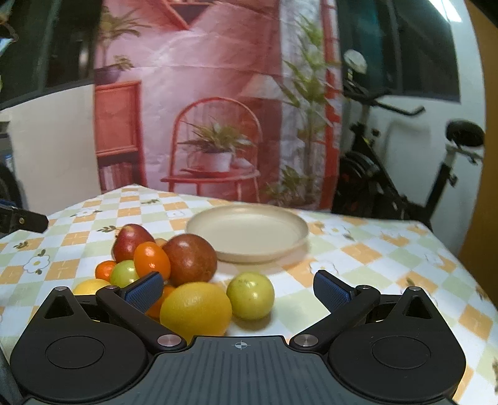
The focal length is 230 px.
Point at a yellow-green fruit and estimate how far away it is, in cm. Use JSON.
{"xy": [251, 294], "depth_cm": 20.1}
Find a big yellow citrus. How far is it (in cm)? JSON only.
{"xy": [196, 307], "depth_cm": 16.5}
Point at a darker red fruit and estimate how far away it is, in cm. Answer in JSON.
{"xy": [190, 260], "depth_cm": 23.2}
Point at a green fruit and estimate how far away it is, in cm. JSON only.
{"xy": [124, 274], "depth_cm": 21.0}
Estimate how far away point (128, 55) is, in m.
0.706
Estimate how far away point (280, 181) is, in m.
1.170
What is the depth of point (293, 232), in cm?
38.0
